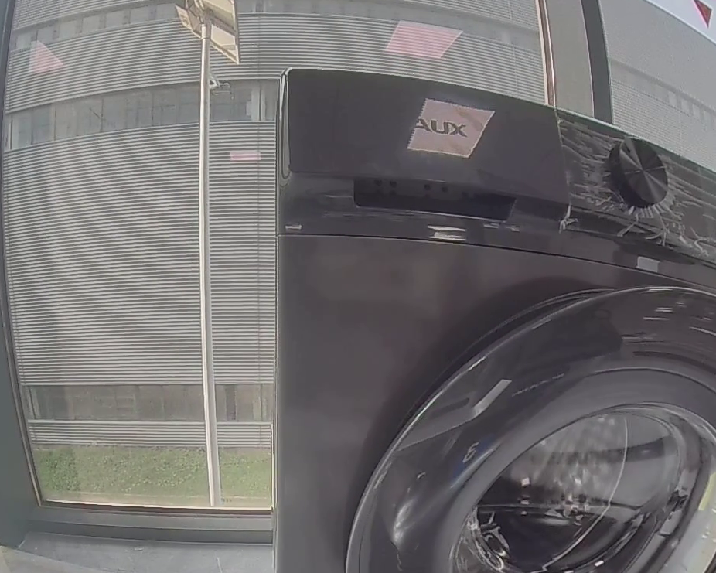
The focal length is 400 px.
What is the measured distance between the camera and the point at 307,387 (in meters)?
0.282

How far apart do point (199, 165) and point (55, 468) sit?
880 millimetres

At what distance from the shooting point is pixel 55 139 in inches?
31.62

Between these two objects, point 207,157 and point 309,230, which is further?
point 207,157

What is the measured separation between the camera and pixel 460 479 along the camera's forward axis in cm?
28.0

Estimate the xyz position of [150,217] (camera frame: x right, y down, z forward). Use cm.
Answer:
(-46.1, -17.7, 85.6)

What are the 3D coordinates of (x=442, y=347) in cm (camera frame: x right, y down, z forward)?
(6.3, 4.4, 29.9)

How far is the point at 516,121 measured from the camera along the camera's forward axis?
0.305 m

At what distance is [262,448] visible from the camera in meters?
0.919

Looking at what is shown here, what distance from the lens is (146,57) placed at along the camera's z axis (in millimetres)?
840

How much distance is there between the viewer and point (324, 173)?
26.9 cm

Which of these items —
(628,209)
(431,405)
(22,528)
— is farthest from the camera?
(22,528)

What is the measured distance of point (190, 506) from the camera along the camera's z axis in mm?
881

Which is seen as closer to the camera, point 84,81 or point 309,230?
point 309,230

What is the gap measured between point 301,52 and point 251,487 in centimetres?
107.2

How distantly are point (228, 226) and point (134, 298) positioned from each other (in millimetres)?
277

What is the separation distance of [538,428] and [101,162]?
990 millimetres

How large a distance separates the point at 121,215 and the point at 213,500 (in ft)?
2.481

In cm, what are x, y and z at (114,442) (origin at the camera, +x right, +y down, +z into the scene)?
(-61.8, 37.5, 84.2)

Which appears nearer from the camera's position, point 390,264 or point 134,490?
point 390,264

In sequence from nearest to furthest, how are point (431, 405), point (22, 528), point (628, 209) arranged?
point (431, 405), point (628, 209), point (22, 528)

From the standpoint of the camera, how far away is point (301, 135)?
0.270 metres

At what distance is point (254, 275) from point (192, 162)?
0.297 m
